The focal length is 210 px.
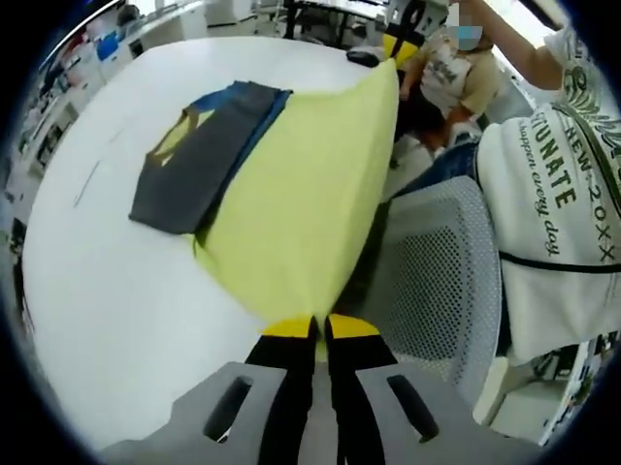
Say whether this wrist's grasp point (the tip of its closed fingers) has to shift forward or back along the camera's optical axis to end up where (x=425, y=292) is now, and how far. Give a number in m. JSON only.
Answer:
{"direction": "forward", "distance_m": 0.040}

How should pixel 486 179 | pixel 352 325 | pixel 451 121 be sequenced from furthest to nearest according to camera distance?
pixel 451 121
pixel 486 179
pixel 352 325

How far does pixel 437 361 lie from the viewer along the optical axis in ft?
0.425

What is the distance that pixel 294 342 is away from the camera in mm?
81

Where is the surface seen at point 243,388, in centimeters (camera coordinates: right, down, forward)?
(-2.6, 5.5, 5.1)

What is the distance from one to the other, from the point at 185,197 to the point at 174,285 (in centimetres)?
12.5

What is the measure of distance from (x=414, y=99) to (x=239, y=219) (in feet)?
3.332

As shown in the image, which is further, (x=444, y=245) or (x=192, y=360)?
(x=192, y=360)

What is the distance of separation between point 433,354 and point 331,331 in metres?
0.120

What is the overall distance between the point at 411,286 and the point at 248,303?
0.180 m

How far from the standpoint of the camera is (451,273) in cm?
14.4

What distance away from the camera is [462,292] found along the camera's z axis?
130 mm

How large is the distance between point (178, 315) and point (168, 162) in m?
0.241

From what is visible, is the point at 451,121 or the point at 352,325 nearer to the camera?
the point at 352,325

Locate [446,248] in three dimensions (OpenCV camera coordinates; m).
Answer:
(0.111, 0.017, 0.153)

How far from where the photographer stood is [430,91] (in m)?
0.727

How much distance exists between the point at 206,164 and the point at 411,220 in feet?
0.954

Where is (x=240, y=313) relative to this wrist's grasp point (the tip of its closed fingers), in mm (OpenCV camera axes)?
(-91, 50, 94)

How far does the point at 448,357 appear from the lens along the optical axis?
12.1cm

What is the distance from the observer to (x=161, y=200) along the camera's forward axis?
0.242 meters

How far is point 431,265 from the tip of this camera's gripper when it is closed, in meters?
0.114

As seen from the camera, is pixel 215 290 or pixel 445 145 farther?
pixel 445 145

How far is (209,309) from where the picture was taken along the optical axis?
213 millimetres

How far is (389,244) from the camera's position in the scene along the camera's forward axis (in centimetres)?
21.8

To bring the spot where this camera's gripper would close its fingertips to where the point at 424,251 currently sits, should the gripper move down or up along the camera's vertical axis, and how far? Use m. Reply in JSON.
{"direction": "up", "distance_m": 0.029}

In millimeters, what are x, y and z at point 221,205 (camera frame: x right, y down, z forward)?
(-132, -31, 256)

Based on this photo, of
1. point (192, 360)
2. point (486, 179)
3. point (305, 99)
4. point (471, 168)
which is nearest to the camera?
point (486, 179)
